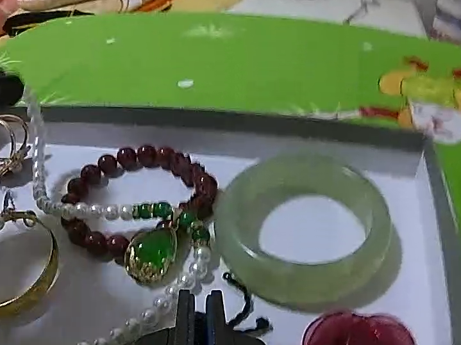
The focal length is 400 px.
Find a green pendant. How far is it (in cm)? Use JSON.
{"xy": [149, 256], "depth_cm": 16.5}
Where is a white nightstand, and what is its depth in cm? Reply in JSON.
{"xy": [342, 8], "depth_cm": 91.9}
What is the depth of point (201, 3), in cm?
103.7
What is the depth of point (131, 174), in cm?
22.0
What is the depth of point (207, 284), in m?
0.163
